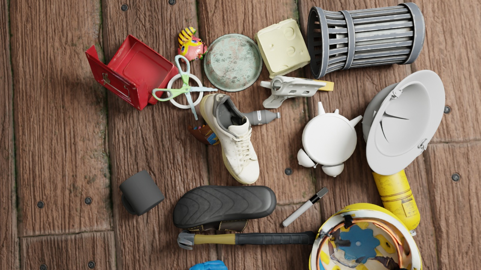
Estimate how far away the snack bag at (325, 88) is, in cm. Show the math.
Edge pixels: (301, 78), (333, 82)
True span across the line of sight ≈ 8.2 cm
Apparent span = √((333 − 301)² + (82 − 78)²) = 32 px
Focal length ≈ 340 px
Depth = focal length × true span / apparent span = 340 × 8.2 / 32 = 87.1 cm
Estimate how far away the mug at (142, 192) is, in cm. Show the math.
Edge pixels: (123, 205), (155, 183)
True span across the line of sight ≈ 9.8 cm
Apparent span = √((155 − 123)² + (205 − 183)²) = 39 px
Depth = focal length × true span / apparent span = 340 × 9.8 / 39 = 85.4 cm
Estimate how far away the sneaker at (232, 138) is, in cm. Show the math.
Edge pixels: (212, 93), (254, 182)
True span across the line of sight ≈ 23.3 cm
Apparent span = √((254 − 212)² + (182 − 93)²) = 98 px
Depth = focal length × true span / apparent span = 340 × 23.3 / 98 = 80.8 cm
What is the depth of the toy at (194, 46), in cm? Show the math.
Edge pixels: (190, 26), (190, 61)
True span across the line of sight ≈ 9.0 cm
Apparent span = 61 − 26 = 35 px
Depth = focal length × true span / apparent span = 340 × 9.0 / 35 = 87.4 cm
